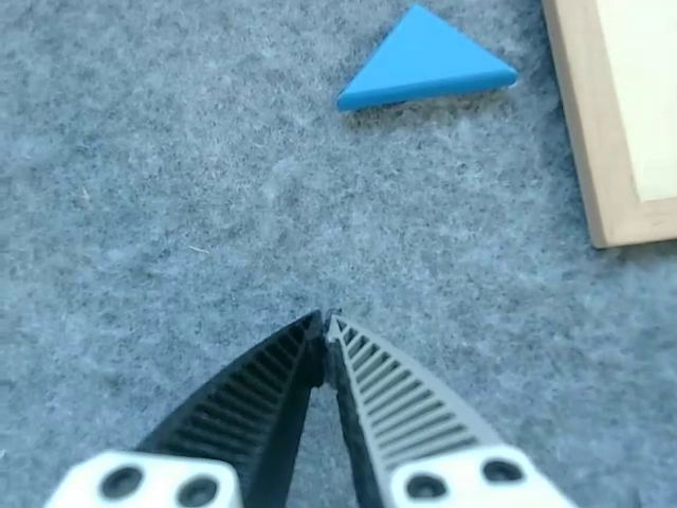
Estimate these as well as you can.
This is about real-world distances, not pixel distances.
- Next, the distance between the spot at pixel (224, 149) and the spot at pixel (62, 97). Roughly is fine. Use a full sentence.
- The straight-line distance between the spot at pixel (224, 149) and the spot at pixel (62, 97) is 55 mm.
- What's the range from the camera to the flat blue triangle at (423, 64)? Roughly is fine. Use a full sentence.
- Looking through the camera, the flat blue triangle at (423, 64) is about 127 mm away.
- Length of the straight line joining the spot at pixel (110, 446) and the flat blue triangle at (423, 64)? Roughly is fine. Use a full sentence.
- Going straight from the spot at pixel (110, 446) to the flat blue triangle at (423, 64) covers 137 mm.
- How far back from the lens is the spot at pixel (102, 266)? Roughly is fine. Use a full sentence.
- The spot at pixel (102, 266) appears at a camera distance of 142 mm.
